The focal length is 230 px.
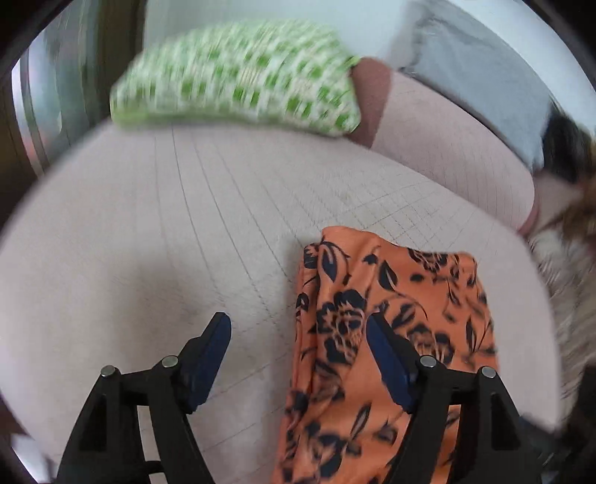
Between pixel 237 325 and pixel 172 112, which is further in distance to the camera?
pixel 172 112

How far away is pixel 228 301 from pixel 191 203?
0.153m

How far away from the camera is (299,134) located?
18.22 inches

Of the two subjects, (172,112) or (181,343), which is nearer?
(181,343)

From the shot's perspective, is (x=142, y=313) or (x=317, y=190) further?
(x=317, y=190)

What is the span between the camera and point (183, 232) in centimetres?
26.0

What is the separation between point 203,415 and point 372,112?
0.597 meters

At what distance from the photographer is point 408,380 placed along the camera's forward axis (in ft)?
0.229

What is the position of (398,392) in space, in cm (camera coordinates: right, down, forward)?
(4.1, 5.6, 7.3)

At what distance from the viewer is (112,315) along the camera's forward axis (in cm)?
17.8

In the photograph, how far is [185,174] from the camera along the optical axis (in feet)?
1.029

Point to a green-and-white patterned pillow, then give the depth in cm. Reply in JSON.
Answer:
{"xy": [238, 75], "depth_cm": 29.6}

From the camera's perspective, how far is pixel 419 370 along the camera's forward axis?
0.233 ft

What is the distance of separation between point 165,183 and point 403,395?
0.367m

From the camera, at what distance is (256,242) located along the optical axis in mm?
279

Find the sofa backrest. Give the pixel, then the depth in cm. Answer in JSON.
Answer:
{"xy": [447, 149], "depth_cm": 43.4}

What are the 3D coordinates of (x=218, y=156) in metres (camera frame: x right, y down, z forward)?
(-0.134, -0.169, 0.354)

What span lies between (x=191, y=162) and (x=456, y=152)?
59.6cm

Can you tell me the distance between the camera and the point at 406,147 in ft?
1.494
